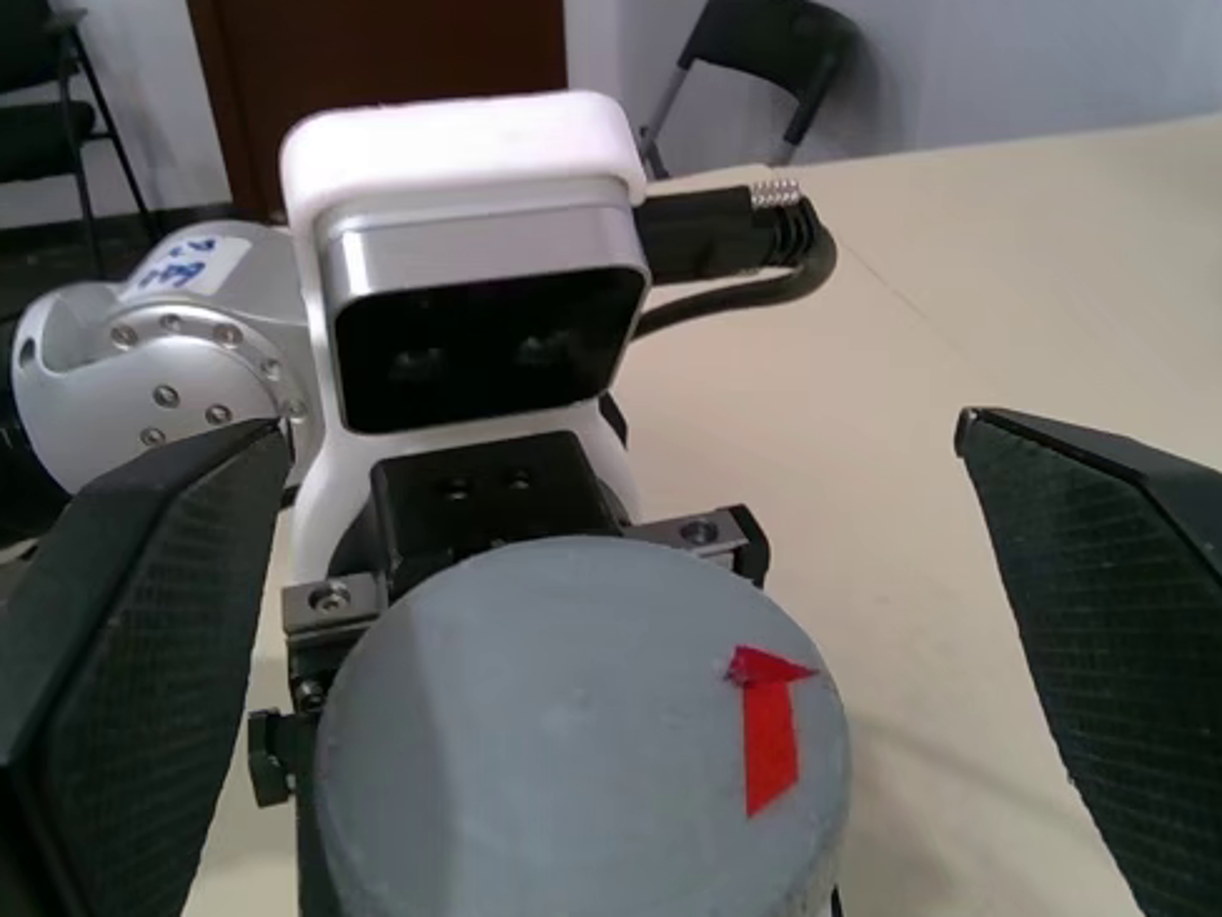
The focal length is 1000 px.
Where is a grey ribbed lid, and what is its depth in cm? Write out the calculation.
Pixel: (532, 762)
Edge pixels: (319, 754), (847, 754)
Size in the image = 847 - 319 = 528 px
Real size: about 4.4 cm
Distance = focal length * real size / size in the image = 1000 * 4.4 / 528 = 8.3 cm
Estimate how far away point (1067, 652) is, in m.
0.08
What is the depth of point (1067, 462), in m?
0.08
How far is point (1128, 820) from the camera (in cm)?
7.5
